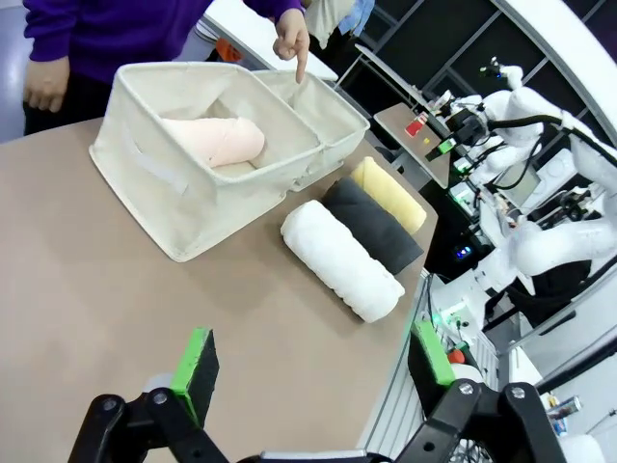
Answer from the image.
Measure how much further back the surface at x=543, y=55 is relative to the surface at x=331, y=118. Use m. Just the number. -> 2.342
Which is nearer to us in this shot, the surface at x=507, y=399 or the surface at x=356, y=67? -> surface at x=507, y=399
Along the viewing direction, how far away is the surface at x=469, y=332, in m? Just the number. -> 0.968
